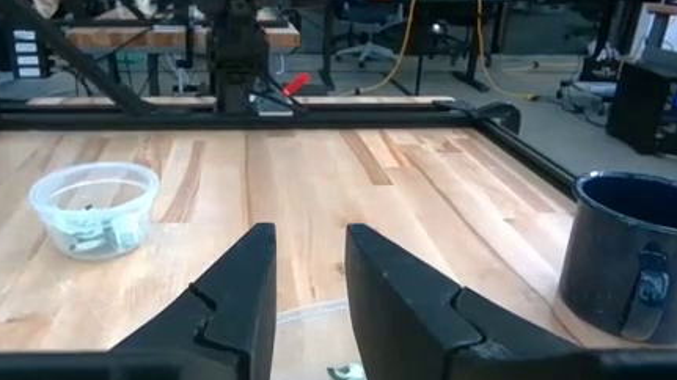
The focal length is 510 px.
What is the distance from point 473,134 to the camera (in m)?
0.793

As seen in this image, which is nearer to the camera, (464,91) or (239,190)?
(239,190)

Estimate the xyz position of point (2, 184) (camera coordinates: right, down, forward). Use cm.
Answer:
(-37.1, -0.5, 52.4)

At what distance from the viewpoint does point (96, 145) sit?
65.0 centimetres

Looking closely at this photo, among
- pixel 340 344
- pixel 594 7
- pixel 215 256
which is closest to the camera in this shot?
pixel 340 344

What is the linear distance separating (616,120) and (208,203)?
3516 mm

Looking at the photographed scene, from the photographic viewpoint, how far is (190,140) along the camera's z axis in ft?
2.235

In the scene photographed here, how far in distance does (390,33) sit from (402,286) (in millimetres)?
3893

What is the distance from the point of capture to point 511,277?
44.1 centimetres

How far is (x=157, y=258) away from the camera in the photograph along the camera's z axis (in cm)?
42.1

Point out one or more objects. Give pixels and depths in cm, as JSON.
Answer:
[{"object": "black mug", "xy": [646, 253], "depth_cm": 35.1}]

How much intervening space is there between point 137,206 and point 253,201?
0.145 meters

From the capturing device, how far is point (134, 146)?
2.137ft

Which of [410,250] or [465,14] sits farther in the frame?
[465,14]

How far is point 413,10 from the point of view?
3.571m

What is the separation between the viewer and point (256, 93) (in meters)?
0.766

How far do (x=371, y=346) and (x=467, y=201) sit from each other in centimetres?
49.5

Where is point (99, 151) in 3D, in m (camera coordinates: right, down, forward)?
(-0.308, -0.049, 0.627)
